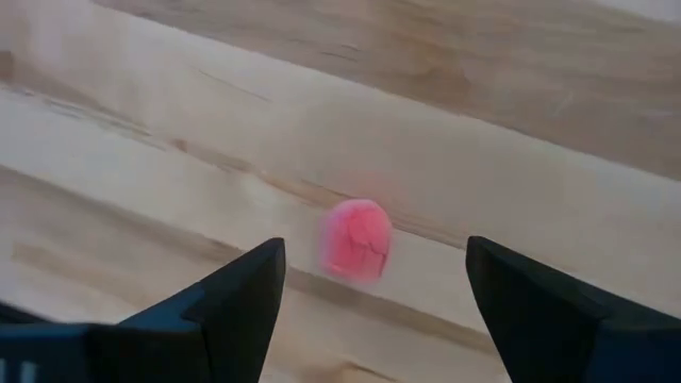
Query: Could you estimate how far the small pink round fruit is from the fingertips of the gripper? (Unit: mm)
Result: 36
